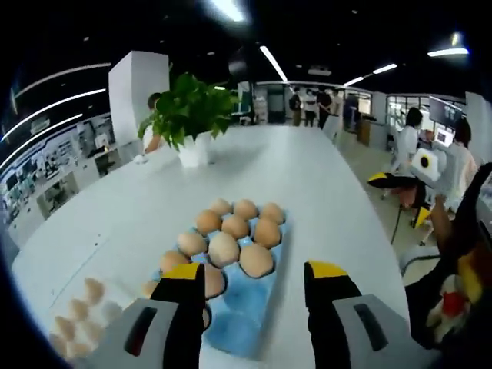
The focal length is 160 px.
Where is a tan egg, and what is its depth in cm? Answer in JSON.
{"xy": [267, 232], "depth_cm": 21.7}
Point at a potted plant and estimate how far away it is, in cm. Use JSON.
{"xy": [201, 122], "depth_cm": 49.8}
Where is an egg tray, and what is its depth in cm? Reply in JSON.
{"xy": [238, 310], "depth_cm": 13.4}
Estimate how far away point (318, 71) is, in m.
4.518
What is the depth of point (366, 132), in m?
3.879
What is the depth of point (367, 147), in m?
3.909
